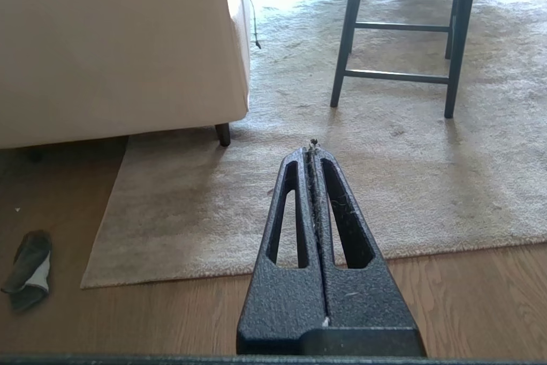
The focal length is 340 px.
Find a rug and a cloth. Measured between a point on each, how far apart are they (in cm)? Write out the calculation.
Rug: at (417, 193), depth: about 92.1 cm
Cloth: at (29, 268), depth: about 84.6 cm
Difference across the image: about 100.6 cm
Depth difference = 92.1 - 84.6 = 7.5 cm
Distance = sqrt(difference across the image^2 + depth difference^2) = sqrt(100.6^2 + 7.5^2) = 100.9 cm
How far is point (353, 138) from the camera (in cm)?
108.4
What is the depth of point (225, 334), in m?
0.74
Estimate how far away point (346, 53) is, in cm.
106.0
